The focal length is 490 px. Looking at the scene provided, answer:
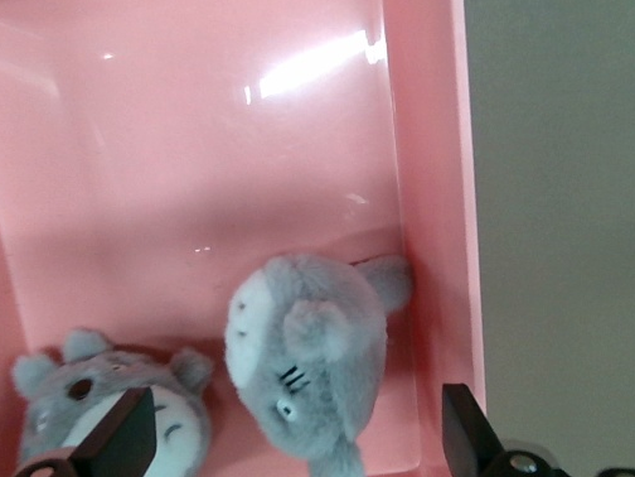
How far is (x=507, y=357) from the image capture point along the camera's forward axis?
0.927 ft

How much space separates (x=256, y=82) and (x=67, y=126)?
0.333 feet

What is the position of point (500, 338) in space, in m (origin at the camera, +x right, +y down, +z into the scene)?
(0.106, 0.058, 0.280)

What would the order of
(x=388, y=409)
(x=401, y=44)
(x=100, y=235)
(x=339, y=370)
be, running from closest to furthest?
(x=339, y=370) → (x=401, y=44) → (x=100, y=235) → (x=388, y=409)

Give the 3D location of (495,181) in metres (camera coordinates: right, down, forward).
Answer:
(0.096, -0.031, 0.259)

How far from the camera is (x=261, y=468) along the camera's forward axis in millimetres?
301

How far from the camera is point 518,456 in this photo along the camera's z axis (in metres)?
0.11

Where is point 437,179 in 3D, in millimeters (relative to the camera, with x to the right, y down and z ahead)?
(48, -23, 193)

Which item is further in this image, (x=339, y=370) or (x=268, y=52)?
(x=268, y=52)

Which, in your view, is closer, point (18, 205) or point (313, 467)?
point (313, 467)

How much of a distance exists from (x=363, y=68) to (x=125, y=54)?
12.2 centimetres

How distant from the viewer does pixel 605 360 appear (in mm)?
283

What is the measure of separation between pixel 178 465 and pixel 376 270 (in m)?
0.13

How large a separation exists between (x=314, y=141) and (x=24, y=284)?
180 mm

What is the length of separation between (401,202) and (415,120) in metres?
0.06

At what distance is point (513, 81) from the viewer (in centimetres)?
24.7

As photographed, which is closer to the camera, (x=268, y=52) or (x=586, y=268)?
(x=268, y=52)

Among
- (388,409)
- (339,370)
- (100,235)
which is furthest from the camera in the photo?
(388,409)

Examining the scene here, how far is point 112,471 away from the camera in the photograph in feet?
0.41

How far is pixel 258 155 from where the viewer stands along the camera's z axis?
10.10 inches

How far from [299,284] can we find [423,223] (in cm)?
6.4

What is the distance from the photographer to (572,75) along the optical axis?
0.25 metres

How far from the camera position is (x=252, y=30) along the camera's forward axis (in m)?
0.24
